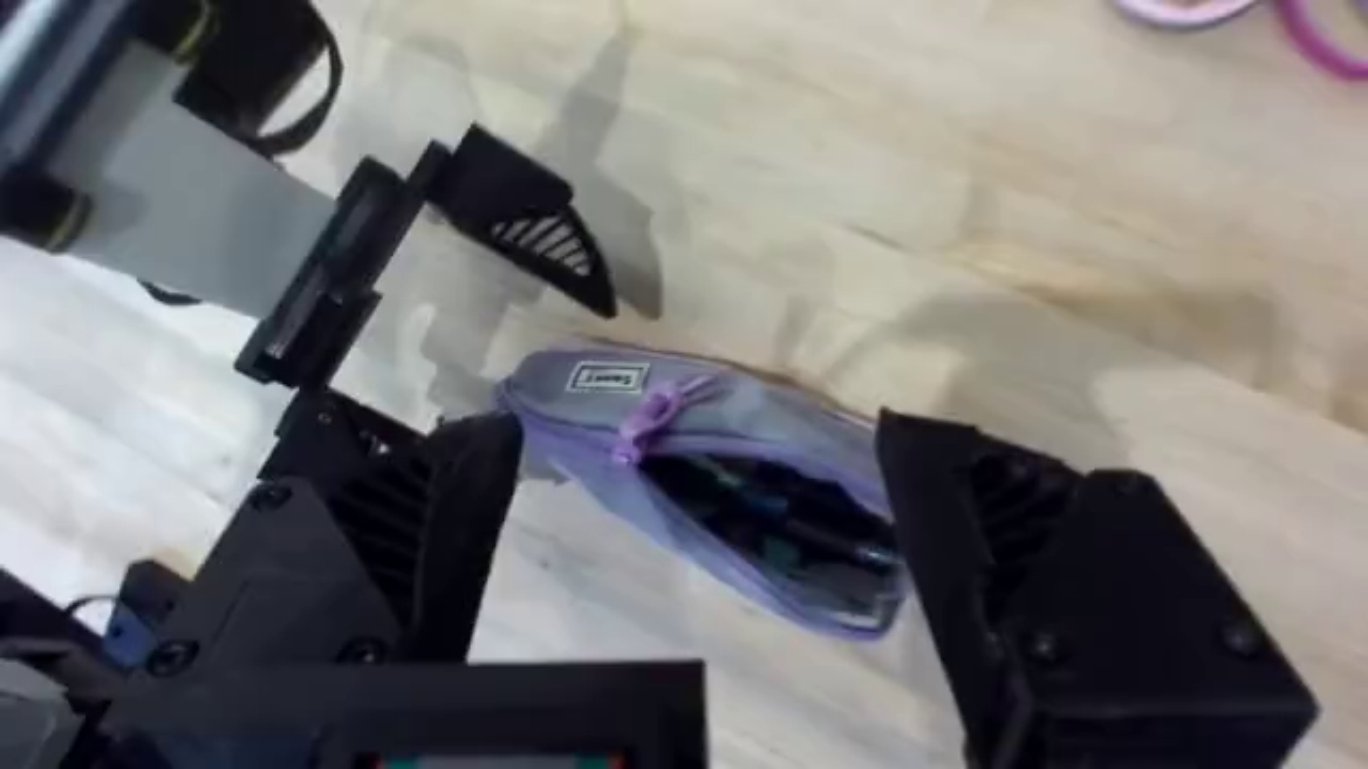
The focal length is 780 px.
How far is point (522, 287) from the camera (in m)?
0.452
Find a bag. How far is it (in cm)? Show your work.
Location: (700, 447)
Edge pixels: (673, 549), (758, 379)
Apparent size = sqrt((758 - 673)^2 + (549 - 379)^2) = 190 px
True size: about 8.6 cm
Depth = focal length * true size / apparent size = 780 * 8.6 / 190 = 35.3 cm
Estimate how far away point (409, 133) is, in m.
0.470
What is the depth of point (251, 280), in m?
0.292
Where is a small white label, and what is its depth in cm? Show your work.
Location: (601, 374)
Edge pixels: (571, 377), (646, 377)
Apparent size = 646 - 571 = 75 px
True size: about 3.9 cm
Depth = focal length * true size / apparent size = 780 * 3.9 / 75 = 40.6 cm
